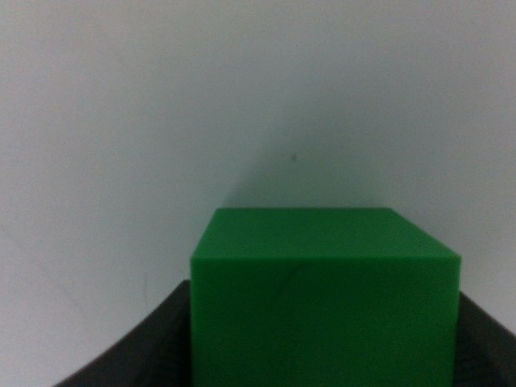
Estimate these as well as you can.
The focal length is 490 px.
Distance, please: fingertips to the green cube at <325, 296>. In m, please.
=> About 0.025 metres
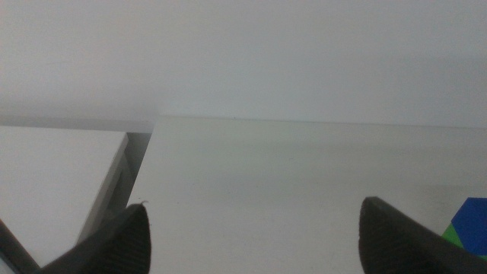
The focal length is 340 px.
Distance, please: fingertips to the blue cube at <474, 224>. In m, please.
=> About 0.402 metres
